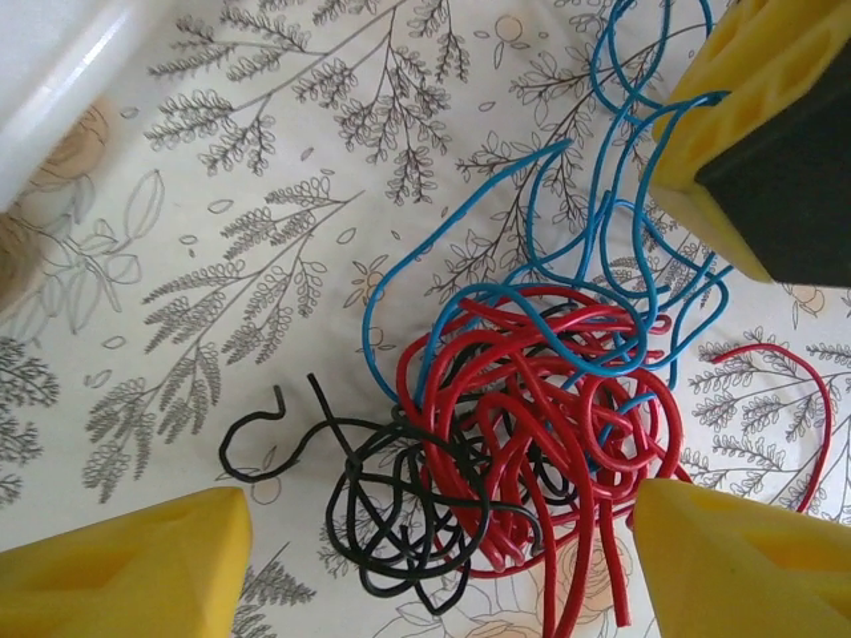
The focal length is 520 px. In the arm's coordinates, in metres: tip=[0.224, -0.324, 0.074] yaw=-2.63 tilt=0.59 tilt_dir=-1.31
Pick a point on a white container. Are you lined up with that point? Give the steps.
White container: pixel (63, 47)
Spot straight below the gripper: (415, 473)
Gap right in the picture ≈ -0.079 m
Gap up in the picture ≈ 0.098 m
Picture right, in the arm's axes = (cos(yaw), sin(yaw)) = (cos(-2.63), sin(-2.63)) = (-0.872, -0.490)
Picture up, in the arm's axes = (-sin(yaw), cos(yaw)) = (0.490, -0.872)
Move = gap right × picture right + gap up × picture up = -0.079 × (-0.872, -0.490) + 0.098 × (0.490, -0.872) = (0.117, -0.047) m
Target = tip + move = (0.224, -0.324) + (0.117, -0.047) = (0.341, -0.371) m
Distance to move = √(0.117² + (-0.047)²) = 0.126 m
Lined up (within 0.02 m)? 0.126 ≥ 0.02, so no
